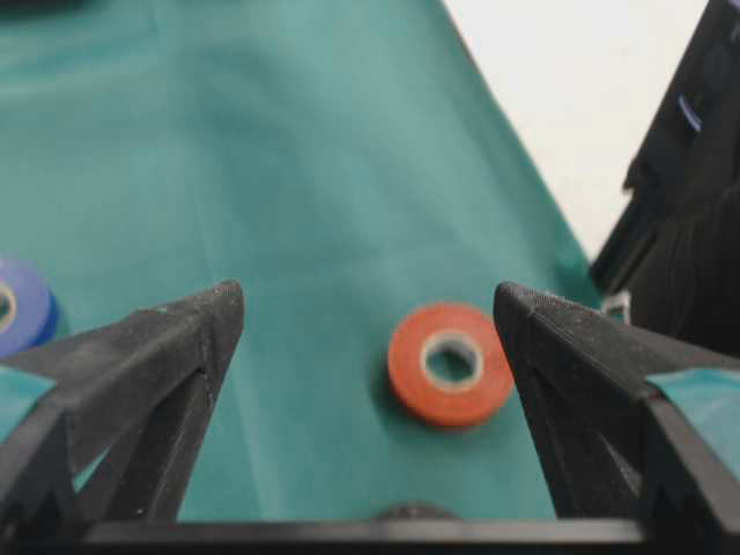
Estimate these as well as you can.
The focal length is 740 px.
Distance of the spot at (390, 191) from the lens?
Answer: The camera is 0.52 m from the spot at (390, 191).
Which is nearest the camera out of the spot at (268, 101) and the spot at (434, 291)?
Answer: The nearer one is the spot at (434, 291).
Work out how far the spot at (449, 63) is from the camera's viewpoint.
Answer: It's about 0.59 m away.
Order the spot at (331, 66) and the spot at (345, 340) by distance to the camera: which is closest?
Answer: The spot at (345, 340) is nearer.
